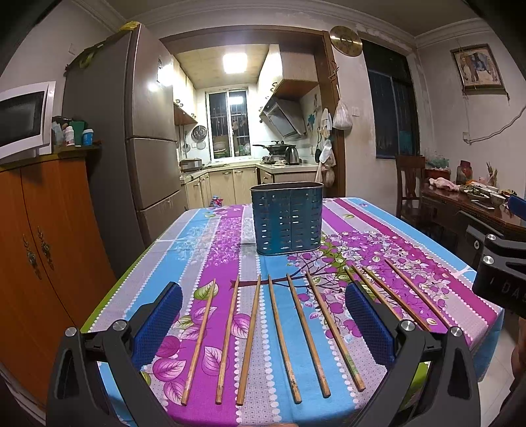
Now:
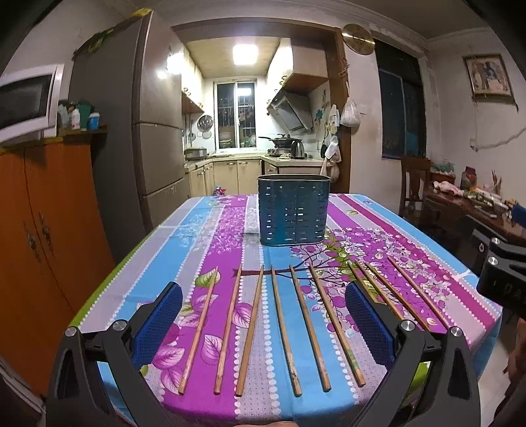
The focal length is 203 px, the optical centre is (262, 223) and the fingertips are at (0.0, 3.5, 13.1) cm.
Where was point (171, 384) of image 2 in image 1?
[174, 395]
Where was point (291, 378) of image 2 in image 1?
[291, 386]
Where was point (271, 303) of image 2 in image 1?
[269, 313]
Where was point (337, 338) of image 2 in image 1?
[335, 344]
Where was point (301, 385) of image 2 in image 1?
[301, 392]
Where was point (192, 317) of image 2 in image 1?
[192, 330]
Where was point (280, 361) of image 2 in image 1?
[280, 370]
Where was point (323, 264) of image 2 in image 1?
[320, 271]
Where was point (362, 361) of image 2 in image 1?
[361, 366]
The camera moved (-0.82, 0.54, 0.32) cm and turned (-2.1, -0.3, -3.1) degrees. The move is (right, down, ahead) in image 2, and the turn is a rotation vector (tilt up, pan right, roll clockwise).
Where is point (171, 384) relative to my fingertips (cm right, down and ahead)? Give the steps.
In image 1: (174, 395)
Lens distortion: too large to triangulate
Depth by eye ~ 14.7 cm
Right of the camera ~ -9.6 cm
Down from the camera ~ 17.0 cm
Offset = (right, down, depth) - fingertips = (-9.6, 17.0, 14.7) - (0.0, 3.5, 13.1) = (-9.6, 13.5, 1.6) cm
Between the fingers? no
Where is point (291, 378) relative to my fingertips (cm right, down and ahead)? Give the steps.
In image 1: (291, 386)
Lens distortion: too large to triangulate
Depth by eye ~ 16.2 cm
Right of the camera ~ 3.0 cm
Down from the camera ~ 16.0 cm
Offset = (right, down, depth) - fingertips = (3.0, 16.0, 16.2) - (0.0, 3.5, 13.1) = (3.0, 12.5, 3.1) cm
Between the fingers? no
